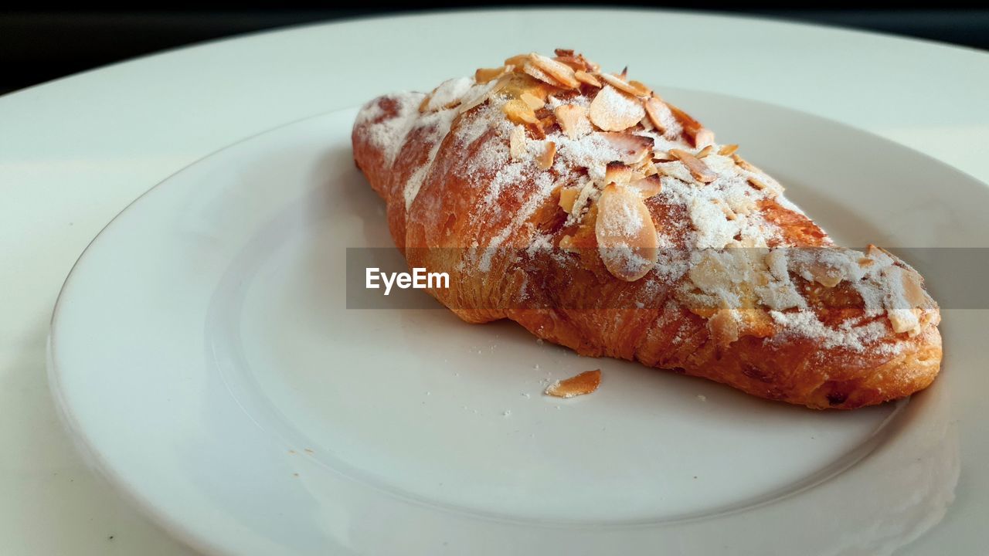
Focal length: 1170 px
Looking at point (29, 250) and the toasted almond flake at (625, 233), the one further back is point (29, 250).
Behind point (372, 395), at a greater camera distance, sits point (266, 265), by 44 millimetres.
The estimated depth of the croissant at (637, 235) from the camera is 276 millimetres.
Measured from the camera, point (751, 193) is 291 millimetres away.
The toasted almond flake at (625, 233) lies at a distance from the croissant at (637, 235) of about 3 millimetres.
